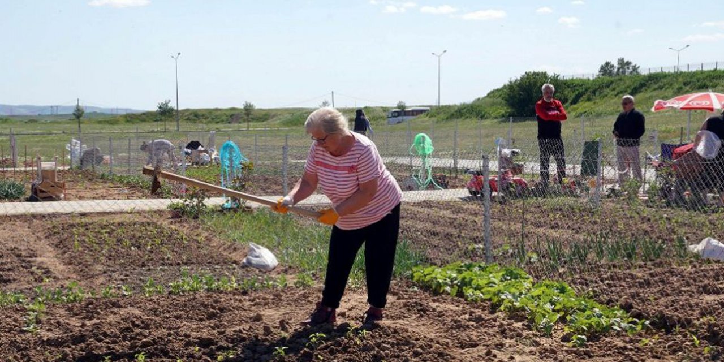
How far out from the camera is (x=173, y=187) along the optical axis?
17.0m

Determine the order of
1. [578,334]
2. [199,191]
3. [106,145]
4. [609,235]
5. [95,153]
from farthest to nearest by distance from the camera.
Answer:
[106,145]
[95,153]
[199,191]
[609,235]
[578,334]

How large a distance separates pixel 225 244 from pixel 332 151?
15.4ft

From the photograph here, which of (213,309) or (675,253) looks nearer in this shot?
(213,309)

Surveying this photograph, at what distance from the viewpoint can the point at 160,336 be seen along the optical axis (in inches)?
222

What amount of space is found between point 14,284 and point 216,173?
1333cm

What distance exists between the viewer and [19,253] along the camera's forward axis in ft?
31.3

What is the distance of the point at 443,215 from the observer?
40.0 ft

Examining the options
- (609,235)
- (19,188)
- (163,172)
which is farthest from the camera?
(19,188)

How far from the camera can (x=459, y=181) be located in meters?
18.1

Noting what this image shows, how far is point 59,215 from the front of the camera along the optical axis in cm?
1307

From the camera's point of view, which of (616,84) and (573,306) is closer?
(573,306)

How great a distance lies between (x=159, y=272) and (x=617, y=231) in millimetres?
4744

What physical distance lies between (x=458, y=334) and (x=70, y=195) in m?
12.7

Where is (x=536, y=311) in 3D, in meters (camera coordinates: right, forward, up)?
(1.17, 6.05, -0.88)

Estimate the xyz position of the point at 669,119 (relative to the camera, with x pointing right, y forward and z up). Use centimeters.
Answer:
(1239, 3619, 249)

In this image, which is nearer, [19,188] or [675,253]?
[675,253]

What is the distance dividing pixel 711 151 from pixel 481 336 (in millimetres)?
6723

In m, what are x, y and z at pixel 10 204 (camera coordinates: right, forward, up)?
(-5.75, 14.72, -0.38)

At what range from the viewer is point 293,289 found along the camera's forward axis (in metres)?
7.27

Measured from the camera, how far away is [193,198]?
12.7m

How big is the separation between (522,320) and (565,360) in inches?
34.9

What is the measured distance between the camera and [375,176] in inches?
223
